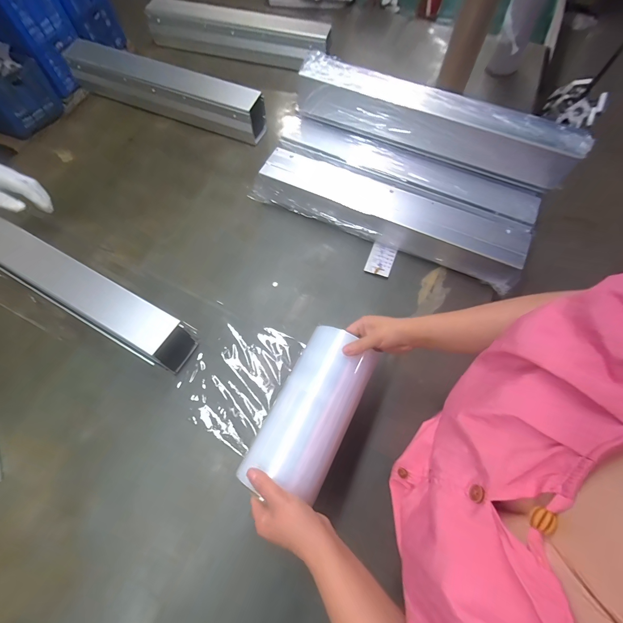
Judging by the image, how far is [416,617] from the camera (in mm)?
237

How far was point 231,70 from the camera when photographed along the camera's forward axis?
0.980 m

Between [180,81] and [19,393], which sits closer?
[19,393]

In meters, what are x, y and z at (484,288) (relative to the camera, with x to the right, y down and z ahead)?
(0.355, -0.047, 0.623)

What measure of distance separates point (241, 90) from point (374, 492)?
2.983 feet

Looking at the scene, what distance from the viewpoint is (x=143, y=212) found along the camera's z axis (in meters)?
0.723

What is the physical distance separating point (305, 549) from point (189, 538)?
262mm

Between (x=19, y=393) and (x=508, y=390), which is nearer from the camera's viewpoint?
(x=508, y=390)

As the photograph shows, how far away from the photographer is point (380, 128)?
2.125ft

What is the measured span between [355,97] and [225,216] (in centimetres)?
37.4

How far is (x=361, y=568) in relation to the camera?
327 millimetres

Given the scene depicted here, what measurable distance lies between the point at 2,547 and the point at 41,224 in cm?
63.6

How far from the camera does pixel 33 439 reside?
0.521 metres

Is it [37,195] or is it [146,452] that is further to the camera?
[37,195]

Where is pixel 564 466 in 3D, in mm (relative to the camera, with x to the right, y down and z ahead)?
(159, 97, 190)

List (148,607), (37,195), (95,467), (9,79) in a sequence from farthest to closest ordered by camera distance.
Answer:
(9,79) > (37,195) > (95,467) > (148,607)

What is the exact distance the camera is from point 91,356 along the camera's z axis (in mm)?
590

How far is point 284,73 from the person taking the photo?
3.045 ft

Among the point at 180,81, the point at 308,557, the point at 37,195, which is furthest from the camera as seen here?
the point at 180,81

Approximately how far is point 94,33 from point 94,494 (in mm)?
2533

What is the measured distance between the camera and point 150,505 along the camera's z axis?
49.4 cm

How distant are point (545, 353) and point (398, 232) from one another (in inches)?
17.50

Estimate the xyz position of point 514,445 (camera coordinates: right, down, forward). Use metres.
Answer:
(0.144, 0.095, 0.215)
